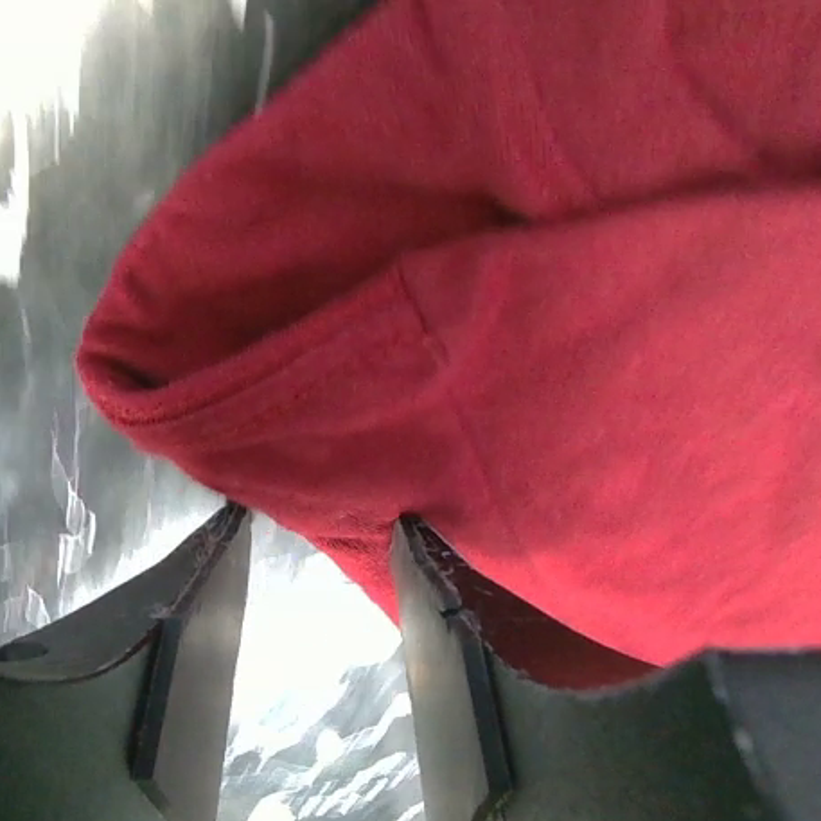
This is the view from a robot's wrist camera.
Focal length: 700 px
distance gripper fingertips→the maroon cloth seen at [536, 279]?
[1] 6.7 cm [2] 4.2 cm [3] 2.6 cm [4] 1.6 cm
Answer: [1]
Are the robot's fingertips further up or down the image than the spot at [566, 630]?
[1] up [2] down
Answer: [1]
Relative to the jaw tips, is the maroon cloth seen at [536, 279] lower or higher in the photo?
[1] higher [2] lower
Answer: [1]
